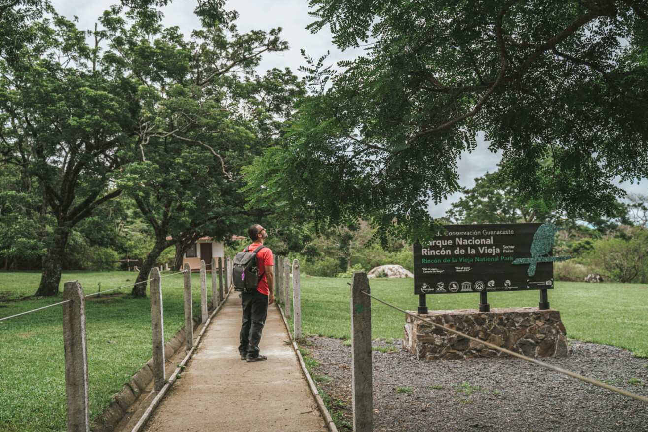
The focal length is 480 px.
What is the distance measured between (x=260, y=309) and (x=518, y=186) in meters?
4.03

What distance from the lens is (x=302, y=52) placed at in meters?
4.48

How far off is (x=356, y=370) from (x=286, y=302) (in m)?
8.56

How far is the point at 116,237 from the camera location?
34.7 m

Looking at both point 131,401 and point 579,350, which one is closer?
point 131,401

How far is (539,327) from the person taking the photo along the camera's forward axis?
9066 millimetres

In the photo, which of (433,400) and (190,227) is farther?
(190,227)

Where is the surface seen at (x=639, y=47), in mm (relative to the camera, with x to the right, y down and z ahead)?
(3667, -1960, 5573)

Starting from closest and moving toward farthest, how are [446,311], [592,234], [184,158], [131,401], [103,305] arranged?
[131,401] < [446,311] < [184,158] < [103,305] < [592,234]

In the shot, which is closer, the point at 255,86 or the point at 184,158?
the point at 184,158

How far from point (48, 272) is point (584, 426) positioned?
62.8 feet

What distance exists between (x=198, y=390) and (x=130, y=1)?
7.09m

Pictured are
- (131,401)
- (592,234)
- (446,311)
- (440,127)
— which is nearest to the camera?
(440,127)

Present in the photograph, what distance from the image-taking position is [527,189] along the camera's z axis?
634cm

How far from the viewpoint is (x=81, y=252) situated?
40.9 meters

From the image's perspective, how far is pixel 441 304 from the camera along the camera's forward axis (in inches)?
770

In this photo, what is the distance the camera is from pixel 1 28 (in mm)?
10702

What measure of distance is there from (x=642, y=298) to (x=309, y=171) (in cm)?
2279

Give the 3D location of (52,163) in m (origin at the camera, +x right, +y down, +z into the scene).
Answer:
(-9.51, -1.84, 16.66)

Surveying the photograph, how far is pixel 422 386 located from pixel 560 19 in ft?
16.6

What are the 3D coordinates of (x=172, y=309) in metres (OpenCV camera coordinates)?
(-4.78, 2.96, 15.07)

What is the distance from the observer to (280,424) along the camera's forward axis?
15.0 ft

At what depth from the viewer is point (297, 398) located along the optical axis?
17.6ft
